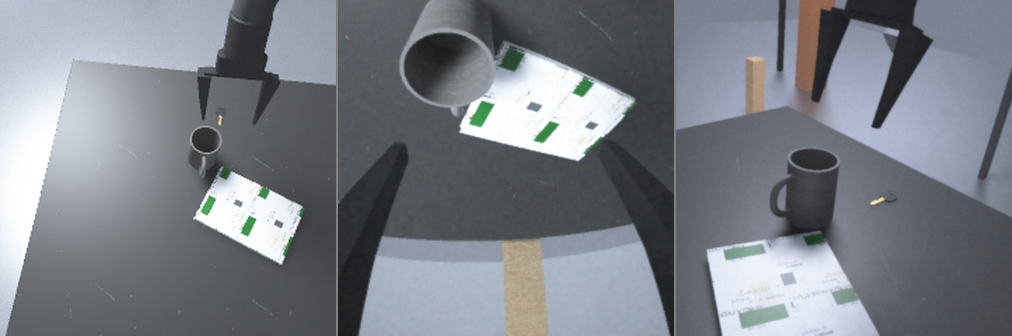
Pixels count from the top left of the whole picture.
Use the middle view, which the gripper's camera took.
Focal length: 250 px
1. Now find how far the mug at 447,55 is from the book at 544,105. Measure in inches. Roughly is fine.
5in
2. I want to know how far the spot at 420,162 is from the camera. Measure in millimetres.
405mm
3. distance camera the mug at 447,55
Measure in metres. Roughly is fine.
0.22m
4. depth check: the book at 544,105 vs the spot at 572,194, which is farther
the spot at 572,194
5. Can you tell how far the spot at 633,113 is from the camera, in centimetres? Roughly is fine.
34cm
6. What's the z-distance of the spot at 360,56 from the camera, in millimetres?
224mm
